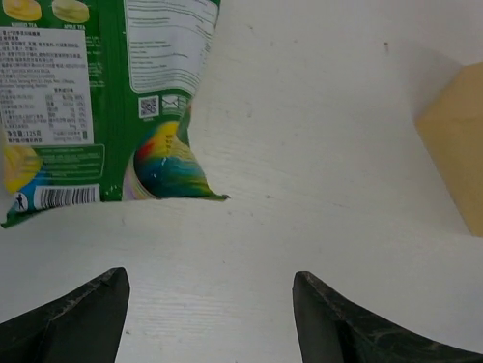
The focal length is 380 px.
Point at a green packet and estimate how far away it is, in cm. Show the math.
Location: (98, 76)
Edge pixels: (1, 113), (192, 98)
Apparent size = √((192 − 1)² + (113 − 98)²) = 192 px
True size ≈ 10.6 cm
Depth = focal length × true size / apparent size = 380 × 10.6 / 192 = 21.0 cm
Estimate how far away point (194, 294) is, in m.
0.288
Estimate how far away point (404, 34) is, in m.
0.321
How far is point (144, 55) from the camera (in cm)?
20.9
